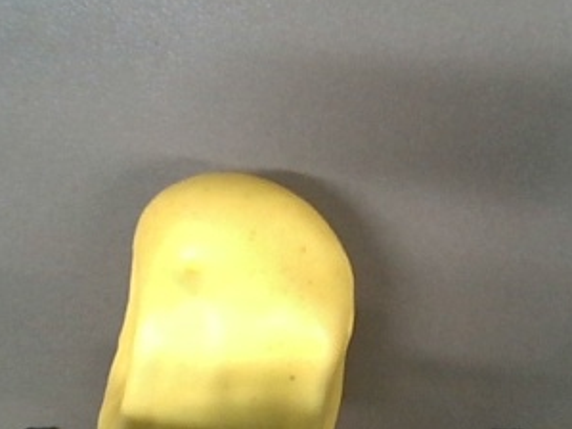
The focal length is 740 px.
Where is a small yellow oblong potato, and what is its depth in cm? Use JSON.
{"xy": [226, 378], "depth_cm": 15.6}
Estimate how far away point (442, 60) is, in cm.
17.6
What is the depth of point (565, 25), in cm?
17.2
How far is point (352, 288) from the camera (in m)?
0.173
